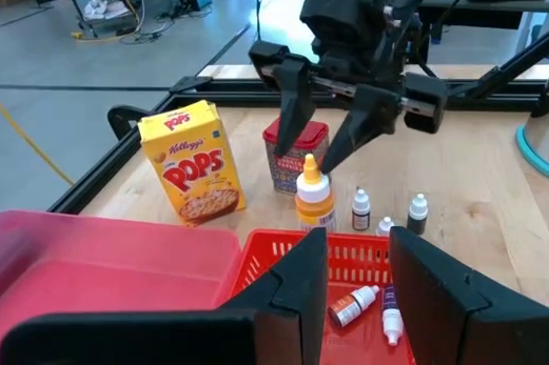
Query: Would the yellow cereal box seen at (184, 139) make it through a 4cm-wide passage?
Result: Nope
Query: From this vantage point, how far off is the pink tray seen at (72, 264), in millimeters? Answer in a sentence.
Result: In camera coordinates, the pink tray seen at (72, 264) has a depth of 348mm.
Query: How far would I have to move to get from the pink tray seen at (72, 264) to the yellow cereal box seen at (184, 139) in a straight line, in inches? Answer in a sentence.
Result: The Euclidean distance from the pink tray seen at (72, 264) to the yellow cereal box seen at (184, 139) measures 7.2in.
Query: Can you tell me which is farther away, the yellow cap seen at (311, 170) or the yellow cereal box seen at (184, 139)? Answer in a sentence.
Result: Of the pair the yellow cap seen at (311, 170) and the yellow cereal box seen at (184, 139), the one farther out is the yellow cereal box.
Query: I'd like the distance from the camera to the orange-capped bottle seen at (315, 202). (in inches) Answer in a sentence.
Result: The camera is separated from the orange-capped bottle seen at (315, 202) by 11.1in.
